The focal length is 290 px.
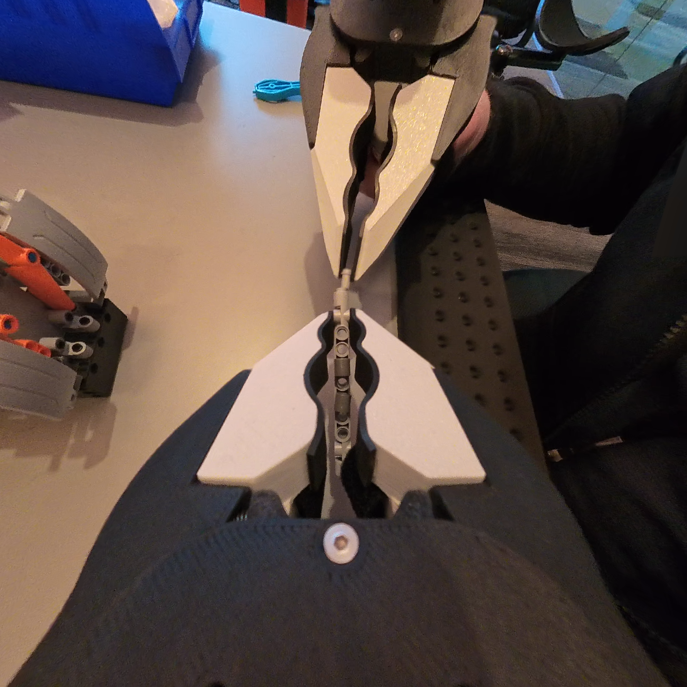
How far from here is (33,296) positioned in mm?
143

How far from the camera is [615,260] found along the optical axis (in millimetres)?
205

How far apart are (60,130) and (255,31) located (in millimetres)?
284

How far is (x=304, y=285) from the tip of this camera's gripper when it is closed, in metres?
0.097

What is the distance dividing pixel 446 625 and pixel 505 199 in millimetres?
357

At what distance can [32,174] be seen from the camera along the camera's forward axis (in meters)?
0.229

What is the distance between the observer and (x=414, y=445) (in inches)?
2.76

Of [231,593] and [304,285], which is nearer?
[231,593]

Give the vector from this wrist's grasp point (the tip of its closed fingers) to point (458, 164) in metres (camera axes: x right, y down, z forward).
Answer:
(0.101, -0.142, 0.102)

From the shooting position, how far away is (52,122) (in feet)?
0.830

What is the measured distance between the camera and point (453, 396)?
0.276 ft

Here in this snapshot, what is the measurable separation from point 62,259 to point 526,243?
1711 mm

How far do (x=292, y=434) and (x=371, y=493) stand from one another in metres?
0.116

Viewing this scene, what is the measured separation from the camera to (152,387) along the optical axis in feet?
0.607

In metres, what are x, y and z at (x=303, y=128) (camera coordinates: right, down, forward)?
(-0.043, -0.235, 0.316)

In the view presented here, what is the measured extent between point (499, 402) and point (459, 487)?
167 mm

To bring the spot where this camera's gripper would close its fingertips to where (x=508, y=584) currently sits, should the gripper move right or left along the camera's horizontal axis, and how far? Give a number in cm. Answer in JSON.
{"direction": "right", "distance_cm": 2.5}

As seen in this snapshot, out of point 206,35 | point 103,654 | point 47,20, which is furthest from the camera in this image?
point 206,35

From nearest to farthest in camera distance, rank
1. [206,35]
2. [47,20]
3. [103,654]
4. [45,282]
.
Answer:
[103,654], [45,282], [47,20], [206,35]

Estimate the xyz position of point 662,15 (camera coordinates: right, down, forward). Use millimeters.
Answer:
(2746, -2817, 2478)

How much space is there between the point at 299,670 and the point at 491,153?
326 mm

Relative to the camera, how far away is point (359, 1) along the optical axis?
139mm

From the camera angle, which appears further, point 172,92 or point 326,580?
point 172,92

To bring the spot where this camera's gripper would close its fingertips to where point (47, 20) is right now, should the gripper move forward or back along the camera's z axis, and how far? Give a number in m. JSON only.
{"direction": "forward", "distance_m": 0.071}

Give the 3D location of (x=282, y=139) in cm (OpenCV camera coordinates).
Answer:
(-6.4, -21.4, 30.2)

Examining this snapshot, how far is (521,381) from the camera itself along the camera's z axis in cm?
21.5

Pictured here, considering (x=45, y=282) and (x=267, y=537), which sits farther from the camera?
(x=45, y=282)
